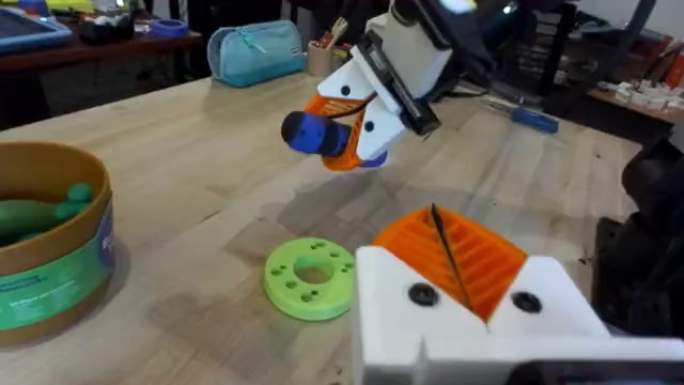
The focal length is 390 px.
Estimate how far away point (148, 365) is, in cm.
27.9
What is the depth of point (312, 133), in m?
0.34
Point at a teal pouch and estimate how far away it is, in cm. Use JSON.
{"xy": [258, 49], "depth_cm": 72.2}
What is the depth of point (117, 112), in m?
0.57
